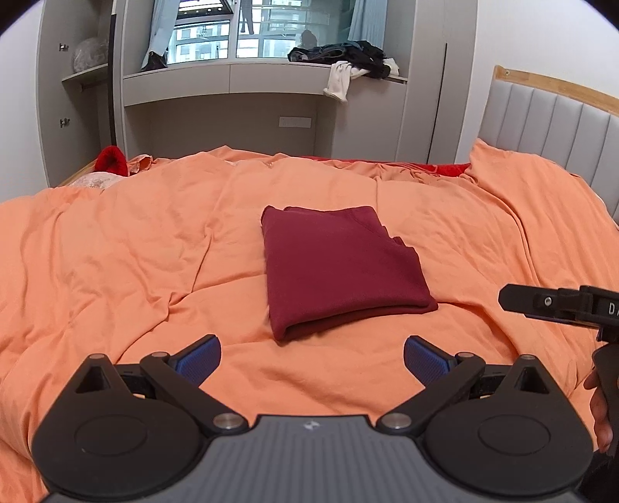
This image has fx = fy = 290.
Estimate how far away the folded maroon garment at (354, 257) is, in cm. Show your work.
Real size: about 19.5 cm
Edges: (266, 276), (408, 246)
Apparent size = sqrt((408 - 266)^2 + (276 - 246)^2) = 145 px
Depth = focal length * real size / apparent size = 290 * 19.5 / 145 = 39.0 cm
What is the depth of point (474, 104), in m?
1.60
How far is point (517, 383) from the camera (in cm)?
6.7
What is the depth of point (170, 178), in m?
0.62
